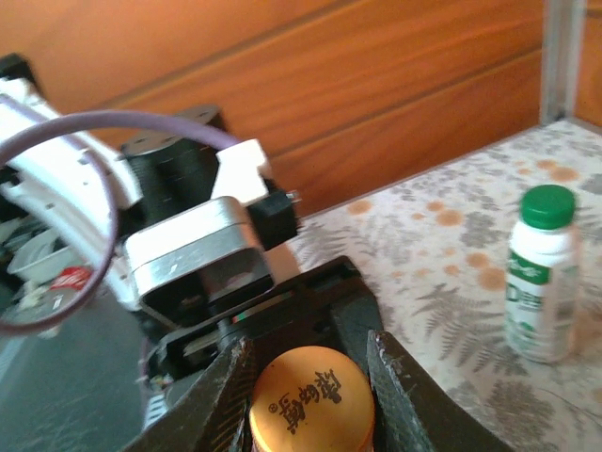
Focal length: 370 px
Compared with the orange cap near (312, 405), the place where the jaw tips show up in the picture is higher.
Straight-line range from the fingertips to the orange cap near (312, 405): 1.8 cm.
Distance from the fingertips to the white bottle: 30.1 cm.
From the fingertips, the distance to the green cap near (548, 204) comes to 28.0 cm.
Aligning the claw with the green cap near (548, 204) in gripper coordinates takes 19.4 cm to the right and 4.2 cm down.
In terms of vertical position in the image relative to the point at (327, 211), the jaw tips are further down.
